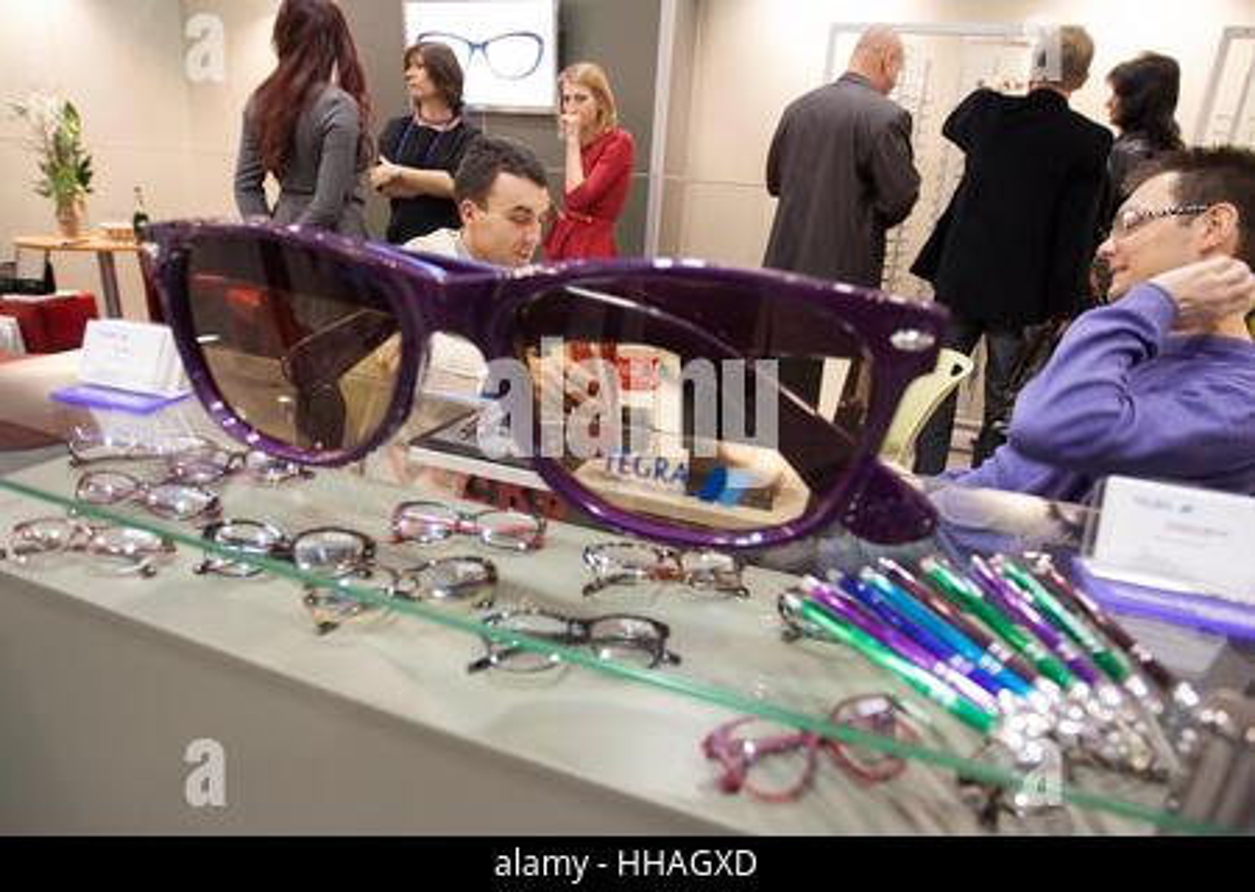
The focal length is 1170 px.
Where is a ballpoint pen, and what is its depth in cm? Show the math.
Location: (893, 662)
Opposite edges: (801, 600), (991, 728)
Apparent size = sqrt((991 - 801)^2 + (728 - 600)^2) = 229 px
True size ≈ 12.8 cm
Distance = focal length * true size / apparent size = 1170 * 12.8 / 229 = 65.4 cm
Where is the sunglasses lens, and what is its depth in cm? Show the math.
Location: (695, 400)
Opposite edges: (520, 352), (863, 430)
Apparent size = sqrt((863 - 520)^2 + (430 - 352)^2) = 352 px
True size ≈ 21.5 cm
Distance = focal length * true size / apparent size = 1170 * 21.5 / 352 = 71.5 cm
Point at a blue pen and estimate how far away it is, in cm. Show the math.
Location: (916, 634)
Opposite edges: (840, 578), (1002, 689)
Apparent size = sqrt((1002 - 840)^2 + (689 - 578)^2) = 196 px
True size ≈ 11.2 cm
Distance = focal length * true size / apparent size = 1170 * 11.2 / 196 = 66.9 cm
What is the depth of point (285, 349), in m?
0.81
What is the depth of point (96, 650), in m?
0.78
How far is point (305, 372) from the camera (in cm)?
80.8
